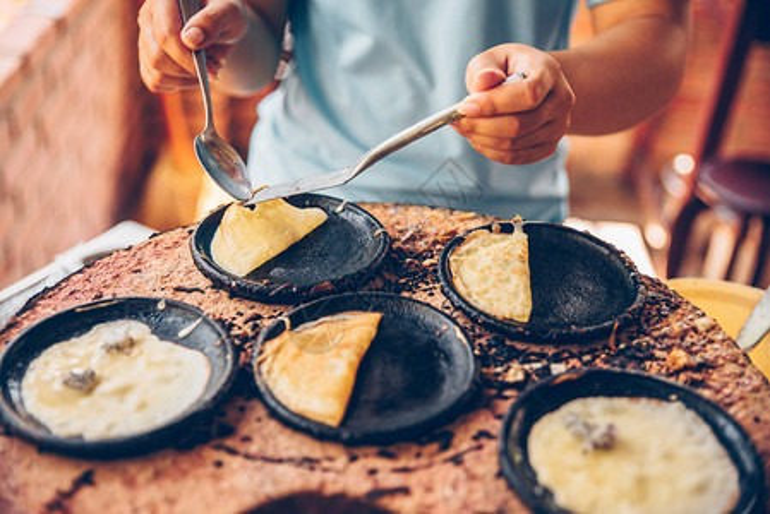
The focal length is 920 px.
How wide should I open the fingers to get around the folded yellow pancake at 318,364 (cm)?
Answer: Just about 5.2 cm.
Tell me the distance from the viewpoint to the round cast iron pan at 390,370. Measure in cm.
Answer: Looks like 53.6 cm.
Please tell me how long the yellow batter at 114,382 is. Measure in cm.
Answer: I'd say 10.5 cm.
